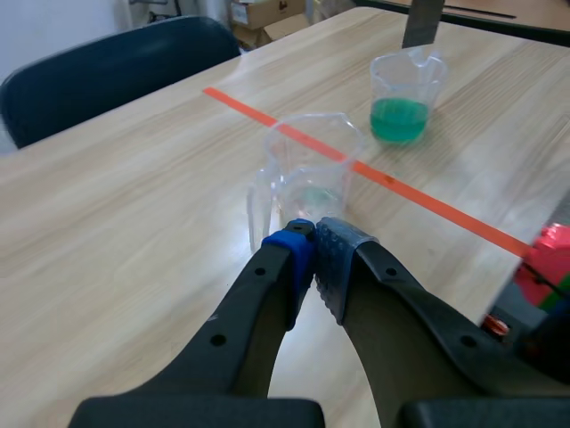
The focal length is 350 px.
**Question:** Estimate the distance between the camera and point (x=513, y=203). Reply in plain English.
**Answer:** Roughly 37.6 centimeters.

**Question:** What distance is point (x=29, y=251) from the camera at? Reply in plain English.
**Answer:** 37.1 centimeters from the camera.

**Question:** How far is point (x=433, y=212) from where the picture was taken? Reply in plain English.
**Answer:** Close to 37.4 centimeters.

**Question:** does the camera sit more than 77 centimeters from point (x=436, y=202)
Yes or no?
**Answer:** No.

**Question:** If you measured straight from point (x=436, y=202) to point (x=77, y=297) with a ruler, what would you get? Reply in plain English.
**Answer:** Estimated: 37.8 centimeters.

**Question:** closer to camera: point (x=264, y=49) or point (x=289, y=343)? Reply in plain English.
**Answer:** Pretty sure it's point (x=289, y=343).

**Question:** What's the distance from my viewpoint to point (x=77, y=297)? Reply in plain English.
**Answer:** About 32.7 centimeters from the camera.

